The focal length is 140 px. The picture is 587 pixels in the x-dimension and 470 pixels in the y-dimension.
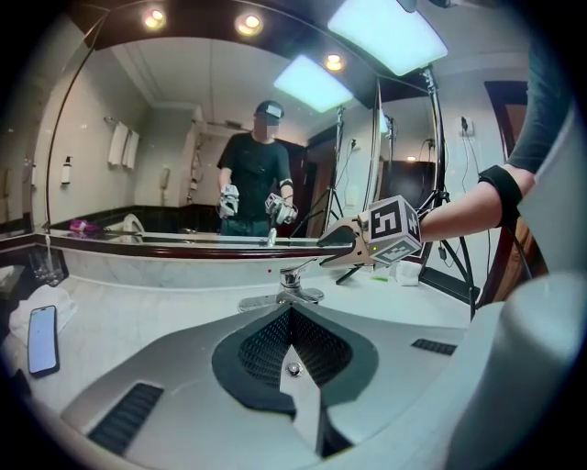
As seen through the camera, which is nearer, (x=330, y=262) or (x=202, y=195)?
(x=330, y=262)

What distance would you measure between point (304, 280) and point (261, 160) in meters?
0.869

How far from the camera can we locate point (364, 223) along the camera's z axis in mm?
226

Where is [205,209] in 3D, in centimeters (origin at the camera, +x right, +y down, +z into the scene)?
(-126.8, -35.6, 188.7)

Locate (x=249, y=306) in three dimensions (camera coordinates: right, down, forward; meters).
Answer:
(-0.108, 0.193, 0.332)

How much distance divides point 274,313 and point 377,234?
7.17 inches

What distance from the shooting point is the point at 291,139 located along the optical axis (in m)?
1.798

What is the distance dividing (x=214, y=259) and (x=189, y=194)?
1.938 m

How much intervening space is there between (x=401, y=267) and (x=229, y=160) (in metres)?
1.230

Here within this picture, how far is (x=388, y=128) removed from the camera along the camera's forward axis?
2.348 feet

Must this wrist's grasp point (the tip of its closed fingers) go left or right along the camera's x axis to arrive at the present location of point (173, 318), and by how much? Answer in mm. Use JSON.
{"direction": "left", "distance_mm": 272}

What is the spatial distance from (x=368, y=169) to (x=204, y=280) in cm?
115.0

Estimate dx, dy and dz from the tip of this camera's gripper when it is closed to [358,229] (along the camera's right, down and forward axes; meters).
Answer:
(0.126, -0.060, 0.143)

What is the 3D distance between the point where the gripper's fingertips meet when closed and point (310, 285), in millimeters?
404

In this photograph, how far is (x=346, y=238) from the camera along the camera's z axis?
11.53 inches

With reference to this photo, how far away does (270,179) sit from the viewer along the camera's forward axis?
1011 millimetres

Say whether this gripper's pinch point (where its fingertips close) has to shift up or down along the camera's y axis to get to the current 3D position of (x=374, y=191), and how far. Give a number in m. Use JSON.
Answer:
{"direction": "up", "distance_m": 0.341}

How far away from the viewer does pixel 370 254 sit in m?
0.194

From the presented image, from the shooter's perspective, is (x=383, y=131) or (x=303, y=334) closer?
(x=303, y=334)

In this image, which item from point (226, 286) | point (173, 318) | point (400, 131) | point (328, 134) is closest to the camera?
point (173, 318)

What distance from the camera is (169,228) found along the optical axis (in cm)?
134.1

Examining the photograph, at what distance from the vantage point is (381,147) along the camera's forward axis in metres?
0.777

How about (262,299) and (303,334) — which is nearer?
(303,334)

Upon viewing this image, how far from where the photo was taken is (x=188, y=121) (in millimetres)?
1116

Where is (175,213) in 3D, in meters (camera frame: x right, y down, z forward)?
(-1.347, -0.234, 1.349)

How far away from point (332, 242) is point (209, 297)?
0.357 m

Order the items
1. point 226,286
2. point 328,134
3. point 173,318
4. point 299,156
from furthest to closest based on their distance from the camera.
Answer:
point 299,156, point 328,134, point 226,286, point 173,318
